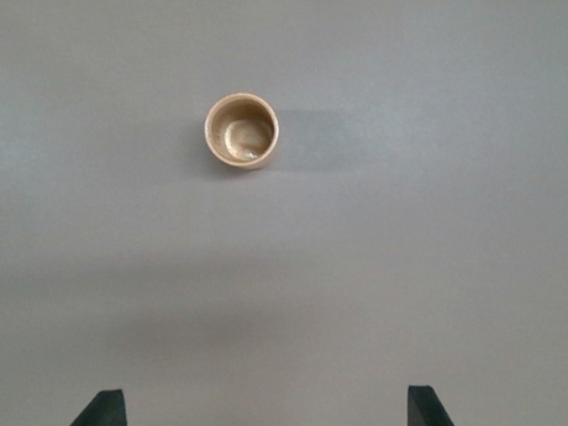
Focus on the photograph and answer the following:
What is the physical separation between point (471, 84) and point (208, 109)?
356 millimetres

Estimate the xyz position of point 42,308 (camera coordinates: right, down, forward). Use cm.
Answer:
(-33.9, 13.4, 67.7)

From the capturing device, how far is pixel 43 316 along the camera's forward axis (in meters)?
0.68

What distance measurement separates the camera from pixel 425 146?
64.5cm

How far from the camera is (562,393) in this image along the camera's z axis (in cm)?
66.2

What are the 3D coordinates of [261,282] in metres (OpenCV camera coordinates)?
(-0.031, 0.096, 0.665)

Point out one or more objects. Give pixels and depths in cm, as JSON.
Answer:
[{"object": "orange cup", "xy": [241, 131], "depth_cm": 63.3}]

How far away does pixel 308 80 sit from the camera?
0.64 metres

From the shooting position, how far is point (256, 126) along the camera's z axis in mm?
631

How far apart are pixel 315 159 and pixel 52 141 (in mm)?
360

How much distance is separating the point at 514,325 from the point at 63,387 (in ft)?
2.12

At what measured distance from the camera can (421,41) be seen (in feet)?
2.09

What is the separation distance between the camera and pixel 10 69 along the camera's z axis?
65.7 cm

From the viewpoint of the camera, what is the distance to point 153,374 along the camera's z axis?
0.68m

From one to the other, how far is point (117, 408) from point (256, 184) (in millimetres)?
520
